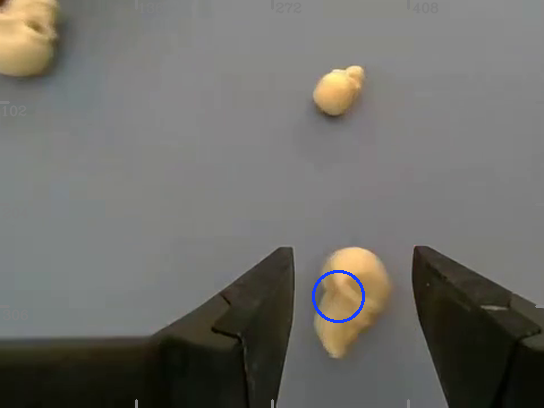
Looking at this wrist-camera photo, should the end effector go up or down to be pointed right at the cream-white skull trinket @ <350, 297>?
down

